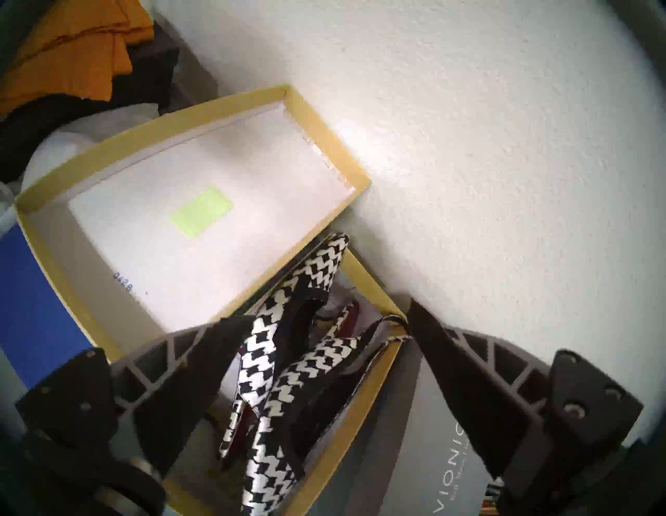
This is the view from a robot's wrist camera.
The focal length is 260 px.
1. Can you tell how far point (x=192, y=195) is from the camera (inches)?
8.1
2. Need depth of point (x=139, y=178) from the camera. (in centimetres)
18.7
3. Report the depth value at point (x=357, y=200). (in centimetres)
33.2
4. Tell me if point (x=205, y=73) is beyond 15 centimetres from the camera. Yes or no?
Yes
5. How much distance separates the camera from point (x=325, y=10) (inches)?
7.8
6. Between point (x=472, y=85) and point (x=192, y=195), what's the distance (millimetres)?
247
